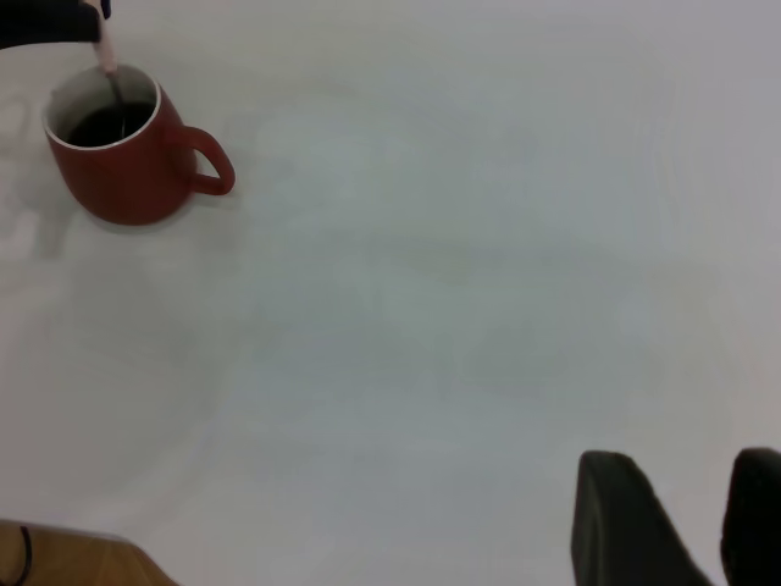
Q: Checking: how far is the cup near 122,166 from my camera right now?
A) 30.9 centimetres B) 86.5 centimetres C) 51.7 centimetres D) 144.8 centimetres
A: C)
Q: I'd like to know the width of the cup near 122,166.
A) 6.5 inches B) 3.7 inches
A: B)
